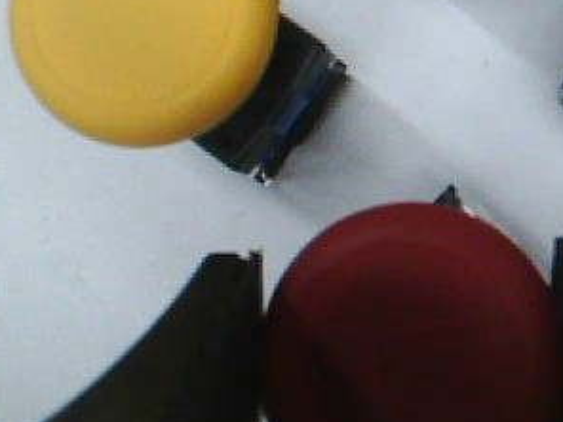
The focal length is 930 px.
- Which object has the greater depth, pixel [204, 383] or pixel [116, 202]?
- Pixel [116, 202]
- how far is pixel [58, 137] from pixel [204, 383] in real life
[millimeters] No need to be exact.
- 133 millimeters
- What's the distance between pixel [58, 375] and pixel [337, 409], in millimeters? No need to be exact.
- 114 millimeters
